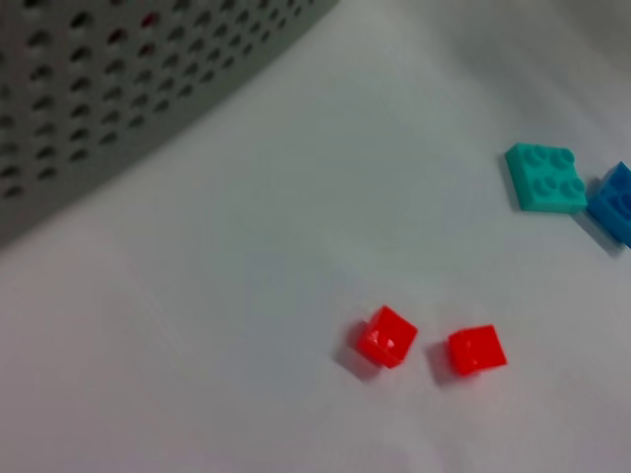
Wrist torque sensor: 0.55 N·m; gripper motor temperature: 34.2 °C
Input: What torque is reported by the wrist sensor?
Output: 0.55 N·m
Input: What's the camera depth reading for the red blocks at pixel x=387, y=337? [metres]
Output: 0.213 meters
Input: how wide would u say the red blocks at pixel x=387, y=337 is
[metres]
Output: 0.018 meters
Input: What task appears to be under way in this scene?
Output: Possibly picking up or sorting small items
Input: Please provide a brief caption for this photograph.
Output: Small coloured blocks on a pale surface
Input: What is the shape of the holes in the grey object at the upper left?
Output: Round
